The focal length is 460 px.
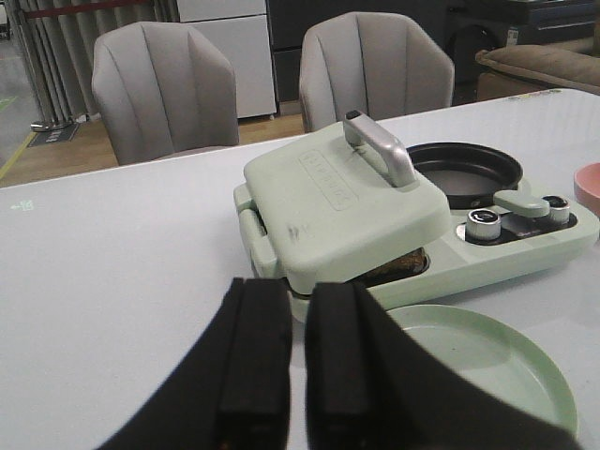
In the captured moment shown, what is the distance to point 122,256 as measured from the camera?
0.613m

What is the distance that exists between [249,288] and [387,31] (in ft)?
4.778

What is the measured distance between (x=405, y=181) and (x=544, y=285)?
0.663 feet

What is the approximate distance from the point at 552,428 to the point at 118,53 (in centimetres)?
173.8

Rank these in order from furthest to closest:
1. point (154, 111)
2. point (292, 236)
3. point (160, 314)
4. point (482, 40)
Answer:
point (482, 40) > point (154, 111) > point (160, 314) > point (292, 236)

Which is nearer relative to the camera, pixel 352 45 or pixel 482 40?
pixel 352 45

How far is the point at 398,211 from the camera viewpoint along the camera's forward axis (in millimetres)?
418

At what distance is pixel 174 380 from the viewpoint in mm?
75

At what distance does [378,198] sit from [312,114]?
37.00 inches

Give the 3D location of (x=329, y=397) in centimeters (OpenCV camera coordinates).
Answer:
(0.5, 3.3, 7.9)

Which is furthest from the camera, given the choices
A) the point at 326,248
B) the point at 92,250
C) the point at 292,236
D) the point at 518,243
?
the point at 92,250

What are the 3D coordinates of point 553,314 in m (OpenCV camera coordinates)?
(0.250, 0.109, 0.459)

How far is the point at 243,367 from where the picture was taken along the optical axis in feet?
0.265

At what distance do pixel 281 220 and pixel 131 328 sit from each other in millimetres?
197

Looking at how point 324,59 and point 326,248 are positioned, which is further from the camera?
point 324,59

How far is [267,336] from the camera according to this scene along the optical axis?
3.56 inches

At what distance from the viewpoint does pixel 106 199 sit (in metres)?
0.768

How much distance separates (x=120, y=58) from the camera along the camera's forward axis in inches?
62.30

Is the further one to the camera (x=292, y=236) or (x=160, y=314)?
(x=160, y=314)

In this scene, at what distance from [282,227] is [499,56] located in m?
1.670

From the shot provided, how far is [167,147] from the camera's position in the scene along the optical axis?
175.0cm

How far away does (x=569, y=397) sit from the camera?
13.87 inches

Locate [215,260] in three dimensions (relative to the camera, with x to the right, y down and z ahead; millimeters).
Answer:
(-110, 71, 588)
